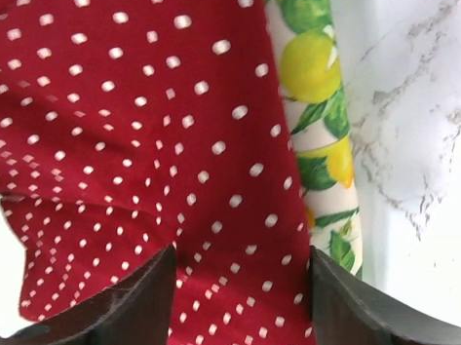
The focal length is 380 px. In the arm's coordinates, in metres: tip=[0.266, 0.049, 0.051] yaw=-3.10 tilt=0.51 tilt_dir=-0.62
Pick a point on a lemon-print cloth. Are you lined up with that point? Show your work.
Lemon-print cloth: at (301, 32)
Spot straight below the gripper: (239, 257)
Offset right in the picture ≈ 0.013 m
Offset up in the picture ≈ 0.080 m
Picture right, in the arm's axes = (cos(yaw), sin(yaw)) = (cos(-3.10), sin(-3.10)) = (-0.999, -0.042)
Picture up, in the arm's axes = (-sin(yaw), cos(yaw)) = (0.042, -0.999)
Move = offset right * picture right + offset up * picture up = 0.013 * (-0.999, -0.042) + 0.080 * (0.042, -0.999) = (-0.010, -0.080) m
New position = tip + move = (0.266, 0.049) + (-0.010, -0.080) = (0.256, -0.031) m
Distance to move = sqrt((-0.010)^2 + (-0.080)^2) = 0.081 m
Lined up (within 0.02 m)? 0.081 >= 0.02, so no
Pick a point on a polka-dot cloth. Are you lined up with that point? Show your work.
Polka-dot cloth: at (108, 98)
Spot straight below the gripper: (239, 257)
Offset right in the picture ≈ -0.062 m
Offset up in the picture ≈ 0.053 m
Picture right, in the arm's axes = (cos(yaw), sin(yaw)) = (cos(-3.10), sin(-3.10)) = (-0.999, -0.042)
Picture up, in the arm's axes = (-sin(yaw), cos(yaw)) = (0.042, -0.999)
Move = offset right * picture right + offset up * picture up = -0.062 * (-0.999, -0.042) + 0.053 * (0.042, -0.999) = (0.064, -0.050) m
New position = tip + move = (0.266, 0.049) + (0.064, -0.050) = (0.330, -0.001) m
Distance to move = sqrt(0.064^2 + (-0.050)^2) = 0.081 m
Lined up (within 0.02 m)? 0.081 >= 0.02, so no
